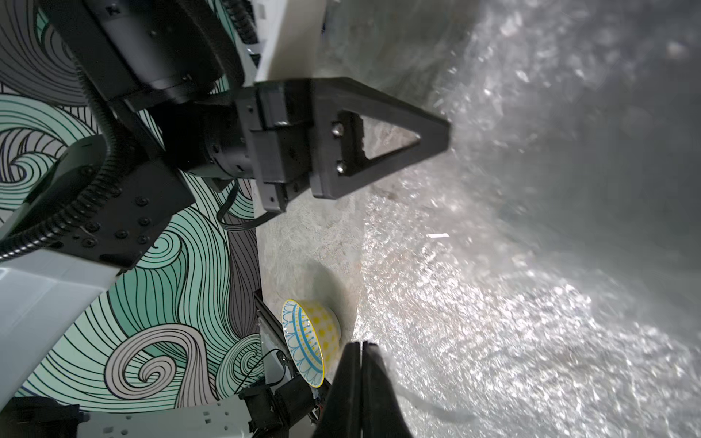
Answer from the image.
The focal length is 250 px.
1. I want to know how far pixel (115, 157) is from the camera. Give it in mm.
147 mm
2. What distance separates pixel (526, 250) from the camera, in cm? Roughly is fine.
17 cm
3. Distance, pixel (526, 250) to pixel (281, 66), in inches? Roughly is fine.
8 in
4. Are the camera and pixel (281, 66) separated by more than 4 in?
yes
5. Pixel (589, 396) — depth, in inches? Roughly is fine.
6 in
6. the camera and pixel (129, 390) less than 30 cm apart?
no
